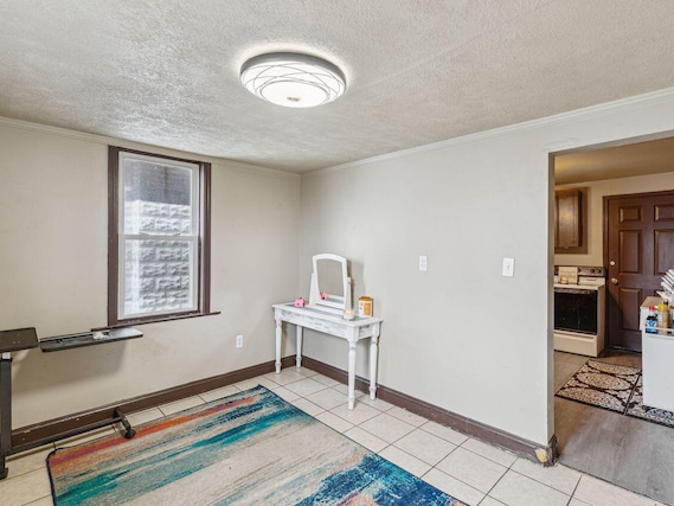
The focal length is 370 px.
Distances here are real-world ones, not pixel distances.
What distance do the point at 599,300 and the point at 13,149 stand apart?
6.01m

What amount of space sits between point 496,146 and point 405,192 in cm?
83

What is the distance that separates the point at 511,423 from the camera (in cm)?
251

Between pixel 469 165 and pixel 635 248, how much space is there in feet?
11.4

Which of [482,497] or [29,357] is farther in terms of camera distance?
[29,357]

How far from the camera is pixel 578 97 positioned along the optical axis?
197 centimetres

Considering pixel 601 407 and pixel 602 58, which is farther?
pixel 601 407

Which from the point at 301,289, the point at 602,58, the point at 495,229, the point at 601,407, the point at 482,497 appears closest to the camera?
the point at 602,58

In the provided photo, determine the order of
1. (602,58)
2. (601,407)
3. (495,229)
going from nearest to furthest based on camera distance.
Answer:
(602,58) < (495,229) < (601,407)

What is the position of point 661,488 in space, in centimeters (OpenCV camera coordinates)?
(187, 136, 207)

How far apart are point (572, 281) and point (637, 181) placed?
1.48 m

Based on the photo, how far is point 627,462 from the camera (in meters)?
2.32

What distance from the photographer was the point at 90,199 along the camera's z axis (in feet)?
9.40

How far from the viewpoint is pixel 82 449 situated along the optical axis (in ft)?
8.29

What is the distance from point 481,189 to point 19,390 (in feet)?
11.7

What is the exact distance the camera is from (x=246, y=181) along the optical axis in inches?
149

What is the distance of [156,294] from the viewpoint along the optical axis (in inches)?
131

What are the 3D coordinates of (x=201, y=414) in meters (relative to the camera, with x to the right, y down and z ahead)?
(-1.11, 1.33, 3.04)

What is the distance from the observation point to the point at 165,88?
6.36ft

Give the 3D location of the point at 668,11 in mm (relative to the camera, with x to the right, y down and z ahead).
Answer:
(1143, -832, 1237)

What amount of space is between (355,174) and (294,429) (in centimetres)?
233

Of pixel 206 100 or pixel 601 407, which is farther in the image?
pixel 601 407

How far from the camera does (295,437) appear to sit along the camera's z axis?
267 cm
